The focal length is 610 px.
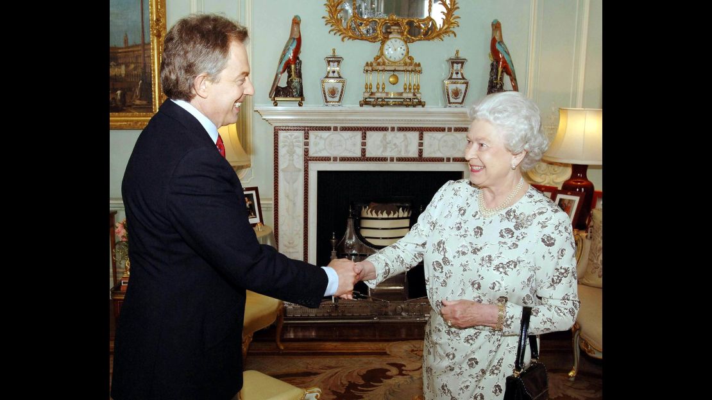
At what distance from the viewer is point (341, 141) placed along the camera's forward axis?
5023 mm

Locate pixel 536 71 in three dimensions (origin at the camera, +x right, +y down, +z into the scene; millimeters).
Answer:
(1571, -1119, 5281)

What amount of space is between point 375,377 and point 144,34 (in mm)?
3315

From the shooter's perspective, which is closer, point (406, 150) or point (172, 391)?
point (172, 391)

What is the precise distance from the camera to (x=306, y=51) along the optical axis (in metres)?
5.12

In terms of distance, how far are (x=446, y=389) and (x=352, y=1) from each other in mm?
3747

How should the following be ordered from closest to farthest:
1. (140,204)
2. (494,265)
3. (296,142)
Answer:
(140,204) < (494,265) < (296,142)

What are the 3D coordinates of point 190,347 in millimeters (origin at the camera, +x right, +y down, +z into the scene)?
(-480, 428, 1759)

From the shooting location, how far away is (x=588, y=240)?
4.07 meters

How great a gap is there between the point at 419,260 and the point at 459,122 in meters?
2.89

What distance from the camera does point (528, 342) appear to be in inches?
81.7

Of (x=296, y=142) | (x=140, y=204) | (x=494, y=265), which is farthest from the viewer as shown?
(x=296, y=142)

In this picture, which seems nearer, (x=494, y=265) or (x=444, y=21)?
(x=494, y=265)

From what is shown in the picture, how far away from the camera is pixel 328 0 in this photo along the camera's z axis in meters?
5.02

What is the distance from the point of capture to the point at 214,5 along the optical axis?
505 centimetres

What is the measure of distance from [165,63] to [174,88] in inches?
3.4

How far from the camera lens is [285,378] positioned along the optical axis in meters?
3.79

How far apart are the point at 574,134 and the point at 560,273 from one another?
2.70 metres

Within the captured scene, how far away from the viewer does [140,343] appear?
1769 mm

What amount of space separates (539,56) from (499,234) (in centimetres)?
368

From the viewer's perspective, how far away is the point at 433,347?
2.19 metres

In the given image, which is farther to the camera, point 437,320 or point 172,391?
point 437,320

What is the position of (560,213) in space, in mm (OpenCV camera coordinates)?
(674, 43, 1996)
